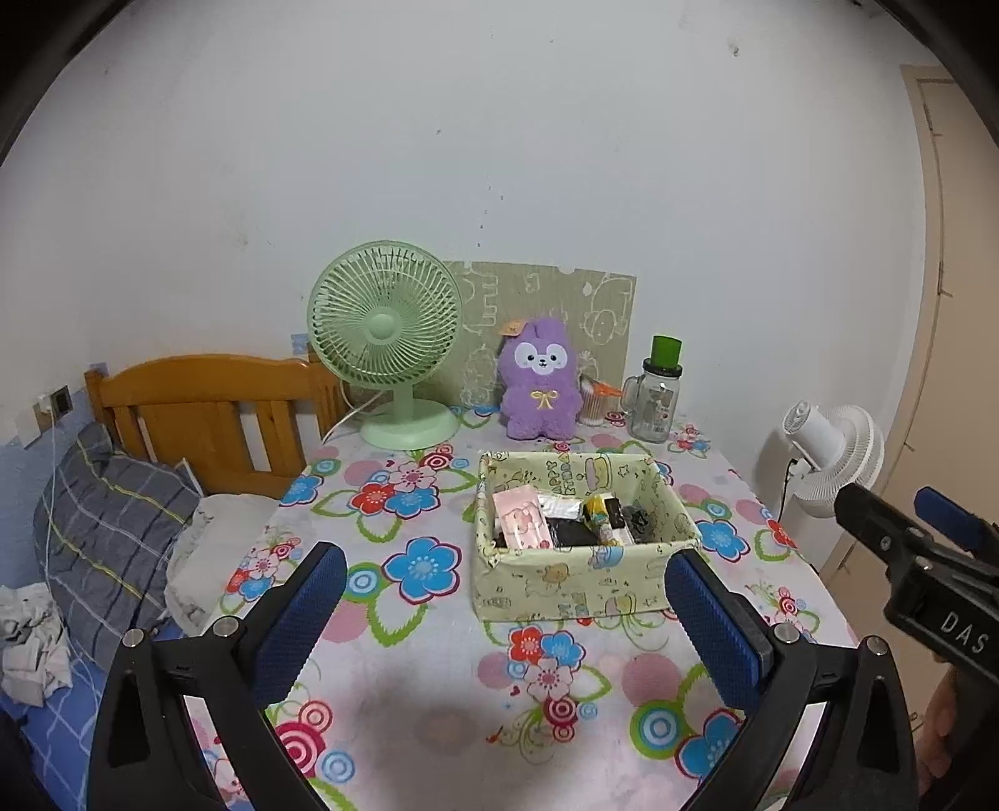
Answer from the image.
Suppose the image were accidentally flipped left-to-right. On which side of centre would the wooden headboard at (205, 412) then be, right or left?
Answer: right
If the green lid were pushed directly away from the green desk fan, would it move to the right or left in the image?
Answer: right
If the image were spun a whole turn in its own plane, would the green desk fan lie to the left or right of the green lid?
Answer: left
